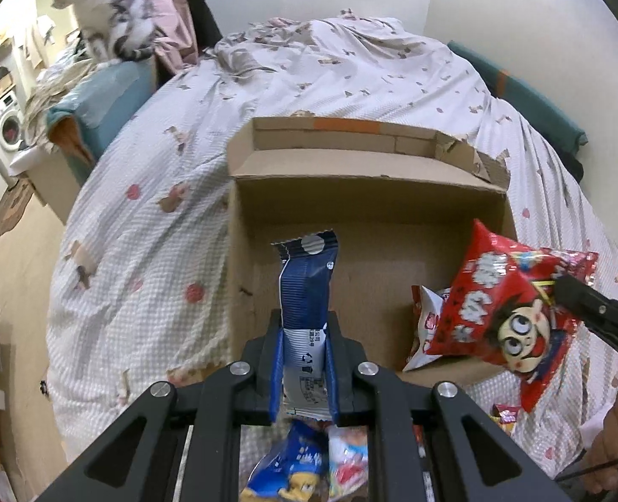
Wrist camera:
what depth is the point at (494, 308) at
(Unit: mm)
123 mm

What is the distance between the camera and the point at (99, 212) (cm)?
27.1 cm

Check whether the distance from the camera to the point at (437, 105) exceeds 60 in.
No

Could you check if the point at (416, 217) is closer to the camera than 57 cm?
Yes

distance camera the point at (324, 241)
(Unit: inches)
4.3 in

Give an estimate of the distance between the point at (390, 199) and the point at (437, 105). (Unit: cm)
56.6 cm

